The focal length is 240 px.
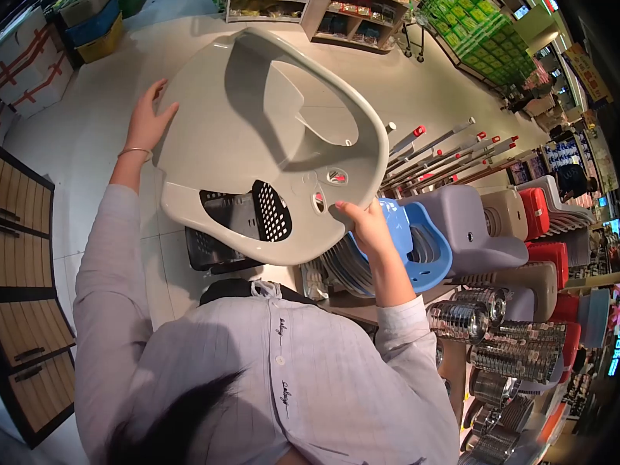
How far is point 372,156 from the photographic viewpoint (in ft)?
1.11

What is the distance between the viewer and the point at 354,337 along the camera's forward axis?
0.29m

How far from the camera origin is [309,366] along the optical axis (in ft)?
0.75

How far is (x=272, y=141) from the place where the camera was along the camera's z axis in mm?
451

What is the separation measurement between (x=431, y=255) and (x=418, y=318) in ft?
1.76

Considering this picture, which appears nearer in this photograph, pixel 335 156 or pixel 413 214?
pixel 335 156

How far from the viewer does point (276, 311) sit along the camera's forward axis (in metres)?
0.29

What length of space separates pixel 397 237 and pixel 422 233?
4.36 inches

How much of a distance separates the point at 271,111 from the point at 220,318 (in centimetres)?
36.7

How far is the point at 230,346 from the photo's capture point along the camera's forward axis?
22.3cm

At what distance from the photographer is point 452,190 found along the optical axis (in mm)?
867

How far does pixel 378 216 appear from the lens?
0.36 metres

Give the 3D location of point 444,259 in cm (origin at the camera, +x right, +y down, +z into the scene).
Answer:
(47.6, 9.2, 74.3)

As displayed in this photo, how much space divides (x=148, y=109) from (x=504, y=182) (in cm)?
368.7

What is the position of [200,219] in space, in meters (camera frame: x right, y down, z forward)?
(-0.193, -0.023, 0.394)

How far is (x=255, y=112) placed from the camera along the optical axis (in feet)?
1.32

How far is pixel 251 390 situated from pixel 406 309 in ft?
0.91

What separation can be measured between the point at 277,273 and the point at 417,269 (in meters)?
0.81

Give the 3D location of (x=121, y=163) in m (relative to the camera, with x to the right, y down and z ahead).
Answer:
(-0.270, -0.103, 0.257)
